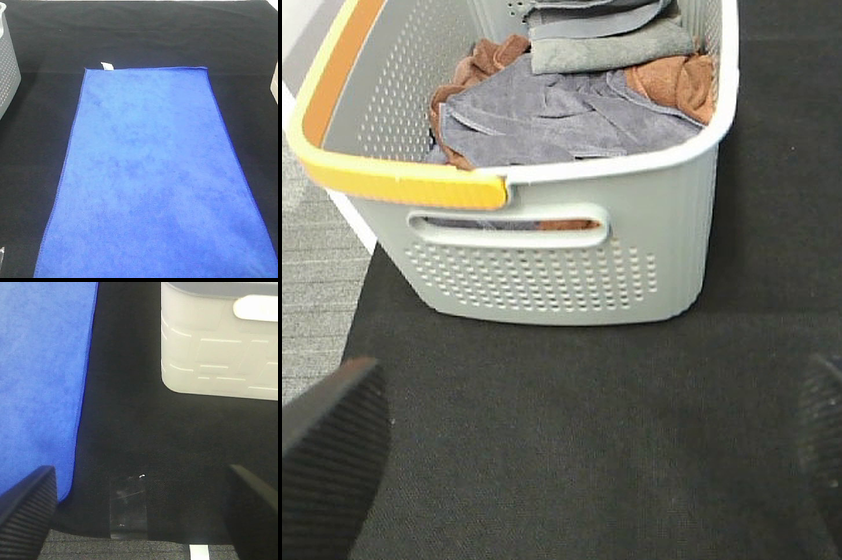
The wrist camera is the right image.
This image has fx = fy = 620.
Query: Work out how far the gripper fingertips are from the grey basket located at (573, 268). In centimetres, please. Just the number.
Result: 28.2
